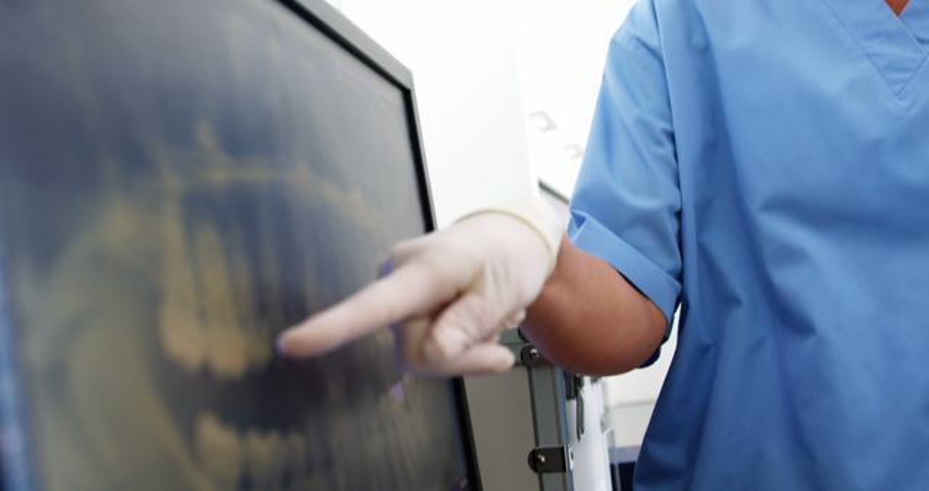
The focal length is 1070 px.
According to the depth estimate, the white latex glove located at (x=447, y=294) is 68.0 cm from the camera.
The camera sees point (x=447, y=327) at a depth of 65.7 cm.
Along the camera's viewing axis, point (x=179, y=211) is 66.2 cm out.
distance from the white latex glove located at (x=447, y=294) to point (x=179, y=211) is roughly 17.5 cm
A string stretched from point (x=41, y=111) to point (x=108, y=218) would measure 7.0 cm.
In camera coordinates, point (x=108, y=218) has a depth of 59.6 cm.
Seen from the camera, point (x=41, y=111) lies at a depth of 56.0 cm.
